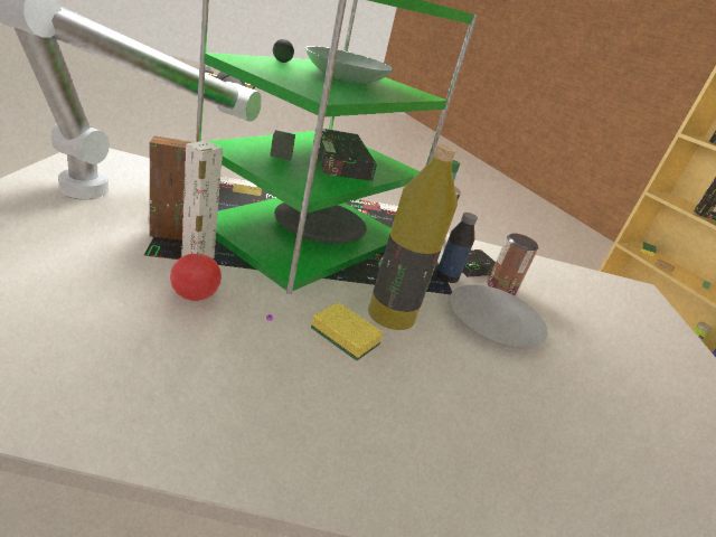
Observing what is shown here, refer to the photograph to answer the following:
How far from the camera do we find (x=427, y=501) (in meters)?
0.55

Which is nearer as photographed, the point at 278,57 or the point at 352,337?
the point at 352,337

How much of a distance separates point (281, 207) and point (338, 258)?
0.669ft

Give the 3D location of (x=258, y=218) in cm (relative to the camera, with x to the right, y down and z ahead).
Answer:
(-21.2, -10.6, 100.7)

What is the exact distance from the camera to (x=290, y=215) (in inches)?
40.81

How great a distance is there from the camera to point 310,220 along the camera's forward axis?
104.4cm

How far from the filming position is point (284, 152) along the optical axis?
2.926 feet

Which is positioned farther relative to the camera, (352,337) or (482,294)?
(482,294)

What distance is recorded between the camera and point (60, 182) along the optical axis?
929mm

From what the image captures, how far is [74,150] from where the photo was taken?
894 mm

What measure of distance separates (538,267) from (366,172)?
0.53 m

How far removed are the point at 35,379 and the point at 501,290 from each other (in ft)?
2.66

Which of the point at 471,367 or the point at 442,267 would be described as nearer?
the point at 471,367

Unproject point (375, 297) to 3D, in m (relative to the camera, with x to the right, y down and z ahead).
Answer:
(0.030, 0.049, 0.810)

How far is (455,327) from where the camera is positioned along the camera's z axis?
2.820 ft

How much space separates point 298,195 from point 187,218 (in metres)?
0.20

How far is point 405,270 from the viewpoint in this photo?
75.1 cm

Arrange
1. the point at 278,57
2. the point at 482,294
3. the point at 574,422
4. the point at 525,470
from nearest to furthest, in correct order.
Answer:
1. the point at 525,470
2. the point at 574,422
3. the point at 278,57
4. the point at 482,294

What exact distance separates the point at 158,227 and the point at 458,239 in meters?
0.58

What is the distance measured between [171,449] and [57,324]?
267 millimetres

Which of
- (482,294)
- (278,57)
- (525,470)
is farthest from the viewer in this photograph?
(482,294)

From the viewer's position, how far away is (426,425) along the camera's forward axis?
0.64 metres

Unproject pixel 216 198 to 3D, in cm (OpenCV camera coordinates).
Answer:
(-24.2, -12.0, 80.6)
